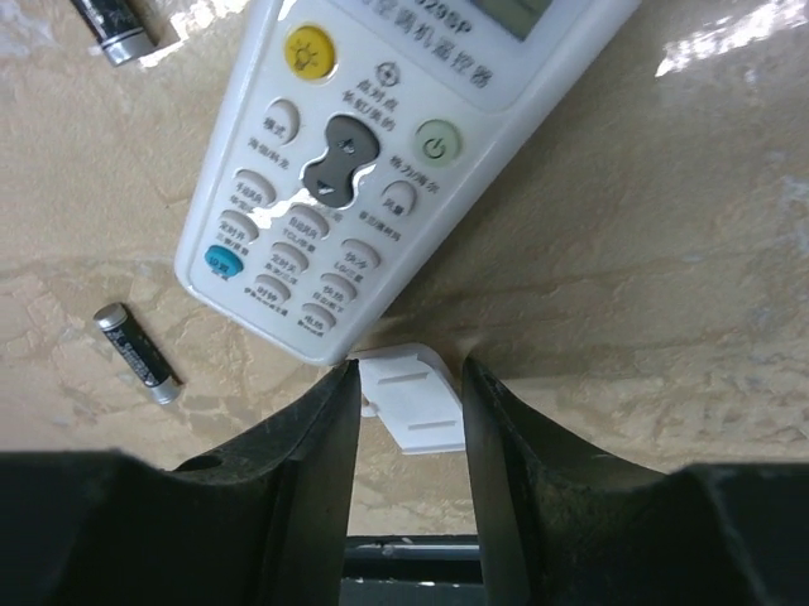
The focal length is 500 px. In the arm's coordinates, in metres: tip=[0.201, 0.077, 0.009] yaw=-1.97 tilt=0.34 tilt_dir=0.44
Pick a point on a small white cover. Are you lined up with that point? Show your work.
Small white cover: at (415, 410)
Where the gripper would land: (409, 370)
Offset right in the picture ~ 0.003 m
Offset up in the picture ~ -0.014 m
Picture right, in the arm's axes = (cos(yaw), sin(yaw)) = (cos(-1.97), sin(-1.97)) = (-0.389, -0.921)
Picture up, in the arm's axes = (-sin(yaw), cos(yaw)) = (0.921, -0.389)
Move = offset right * picture right + offset up * picture up = 0.003 * (-0.389, -0.921) + (-0.014) * (0.921, -0.389) = (-0.014, 0.003) m
New position = tip + move = (0.201, 0.077) + (-0.014, 0.003) = (0.187, 0.080) m
Length of the move = sqrt((-0.014)**2 + 0.003**2) = 0.014 m
Lined up (within 0.02 m)? 0.014 < 0.02, so yes
